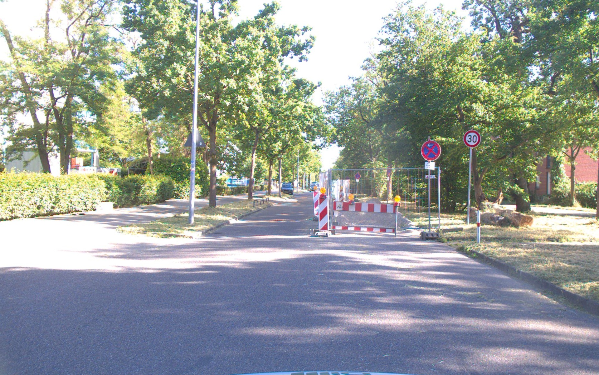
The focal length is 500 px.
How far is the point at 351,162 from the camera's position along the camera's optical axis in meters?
68.6

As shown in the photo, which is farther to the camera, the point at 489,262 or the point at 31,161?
the point at 31,161

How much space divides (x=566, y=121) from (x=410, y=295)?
15.0m

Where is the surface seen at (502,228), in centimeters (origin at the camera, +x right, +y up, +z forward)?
(657, -138, 1669)

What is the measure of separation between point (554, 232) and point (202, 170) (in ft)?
108

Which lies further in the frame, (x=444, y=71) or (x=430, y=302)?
(x=444, y=71)

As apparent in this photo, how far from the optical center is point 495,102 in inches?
872

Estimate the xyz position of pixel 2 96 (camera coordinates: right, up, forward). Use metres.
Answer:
(-17.54, 4.85, 29.23)

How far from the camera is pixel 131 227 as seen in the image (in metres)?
16.0

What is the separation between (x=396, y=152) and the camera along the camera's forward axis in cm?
2946

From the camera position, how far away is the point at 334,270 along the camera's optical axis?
29.8 feet

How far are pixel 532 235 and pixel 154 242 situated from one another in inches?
430

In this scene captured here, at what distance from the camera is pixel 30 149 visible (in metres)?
27.2

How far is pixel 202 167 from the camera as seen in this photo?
144ft

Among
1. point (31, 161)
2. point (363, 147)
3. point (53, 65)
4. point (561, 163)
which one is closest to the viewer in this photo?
point (53, 65)

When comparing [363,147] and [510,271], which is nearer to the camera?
[510,271]

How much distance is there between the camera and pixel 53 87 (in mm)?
26929

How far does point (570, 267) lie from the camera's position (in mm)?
8760

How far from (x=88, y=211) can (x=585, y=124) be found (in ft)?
75.1

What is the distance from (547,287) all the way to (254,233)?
32.9 ft

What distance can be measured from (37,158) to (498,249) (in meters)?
30.5

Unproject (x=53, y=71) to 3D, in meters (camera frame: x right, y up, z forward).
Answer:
(-12.00, 5.13, 24.12)

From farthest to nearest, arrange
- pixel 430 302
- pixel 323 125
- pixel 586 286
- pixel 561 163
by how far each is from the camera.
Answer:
pixel 323 125 → pixel 561 163 → pixel 586 286 → pixel 430 302
